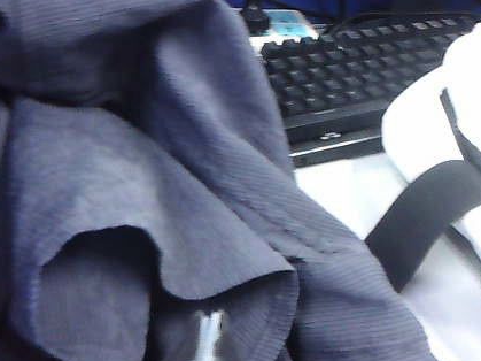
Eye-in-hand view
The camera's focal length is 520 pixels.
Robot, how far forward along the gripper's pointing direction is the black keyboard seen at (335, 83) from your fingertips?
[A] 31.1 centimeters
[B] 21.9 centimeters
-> A
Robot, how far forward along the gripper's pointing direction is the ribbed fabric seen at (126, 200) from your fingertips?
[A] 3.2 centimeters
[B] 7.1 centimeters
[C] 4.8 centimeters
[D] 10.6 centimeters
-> B
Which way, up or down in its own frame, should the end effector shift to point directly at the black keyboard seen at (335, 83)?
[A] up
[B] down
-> B
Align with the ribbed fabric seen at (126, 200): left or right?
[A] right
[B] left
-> B
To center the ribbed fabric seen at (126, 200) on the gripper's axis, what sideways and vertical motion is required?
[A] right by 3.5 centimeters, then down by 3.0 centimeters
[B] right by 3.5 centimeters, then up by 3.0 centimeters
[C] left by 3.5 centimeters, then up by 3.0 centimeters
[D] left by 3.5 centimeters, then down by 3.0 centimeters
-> D
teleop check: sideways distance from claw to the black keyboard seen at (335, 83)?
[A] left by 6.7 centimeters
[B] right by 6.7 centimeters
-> B
